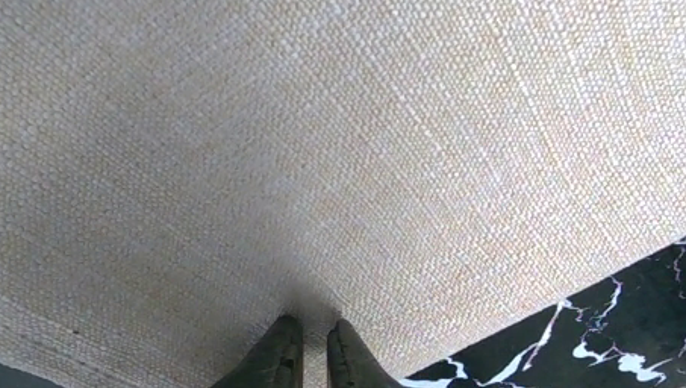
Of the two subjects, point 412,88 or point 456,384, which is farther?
point 456,384

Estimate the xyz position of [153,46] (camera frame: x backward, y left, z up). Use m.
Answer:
(-0.094, 0.027, 0.021)

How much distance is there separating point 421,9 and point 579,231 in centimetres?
7.0

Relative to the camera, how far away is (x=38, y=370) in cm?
13.7

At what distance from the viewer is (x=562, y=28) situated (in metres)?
0.108

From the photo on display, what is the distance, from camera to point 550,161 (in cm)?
12.8

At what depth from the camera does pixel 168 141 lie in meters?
0.106

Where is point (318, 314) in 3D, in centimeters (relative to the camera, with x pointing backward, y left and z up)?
(-14.7, 0.6, -2.7)

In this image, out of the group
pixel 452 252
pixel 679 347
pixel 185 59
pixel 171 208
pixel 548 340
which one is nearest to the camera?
pixel 185 59

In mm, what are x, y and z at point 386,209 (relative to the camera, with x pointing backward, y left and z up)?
(-127, -8, -3)

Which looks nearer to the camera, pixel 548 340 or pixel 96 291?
pixel 96 291

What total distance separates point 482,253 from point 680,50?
0.054 m

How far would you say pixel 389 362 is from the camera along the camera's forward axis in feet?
0.540

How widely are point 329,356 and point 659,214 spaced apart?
0.260 ft

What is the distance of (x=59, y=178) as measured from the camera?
0.106 metres

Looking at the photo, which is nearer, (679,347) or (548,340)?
(548,340)

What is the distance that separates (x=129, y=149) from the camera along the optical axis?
0.347ft

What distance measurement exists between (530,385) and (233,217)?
0.411 feet

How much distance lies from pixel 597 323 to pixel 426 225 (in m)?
0.078

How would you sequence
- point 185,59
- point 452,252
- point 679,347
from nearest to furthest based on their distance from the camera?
point 185,59 < point 452,252 < point 679,347

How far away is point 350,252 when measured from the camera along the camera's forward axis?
13.4cm

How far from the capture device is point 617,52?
0.374 feet

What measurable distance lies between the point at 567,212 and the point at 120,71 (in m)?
0.094
